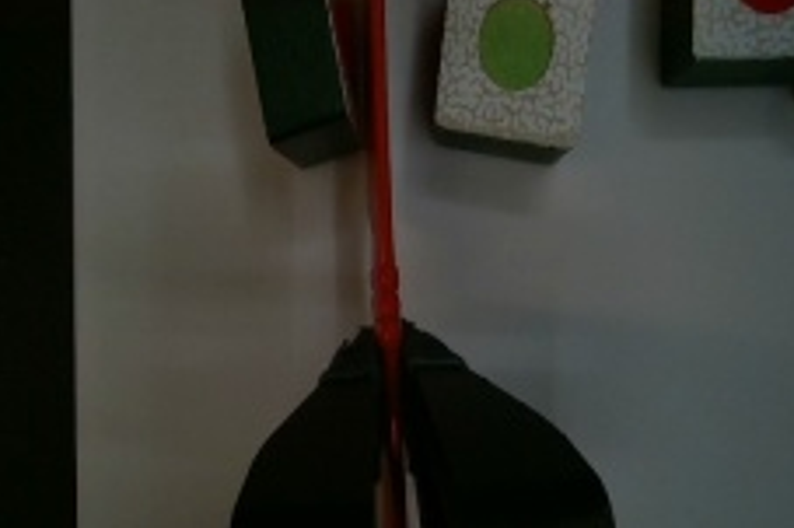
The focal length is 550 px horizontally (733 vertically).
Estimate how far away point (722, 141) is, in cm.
14.9
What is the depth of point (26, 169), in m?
0.167
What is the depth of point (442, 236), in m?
0.157
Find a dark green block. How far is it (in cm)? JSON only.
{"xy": [302, 85], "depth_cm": 12.9}
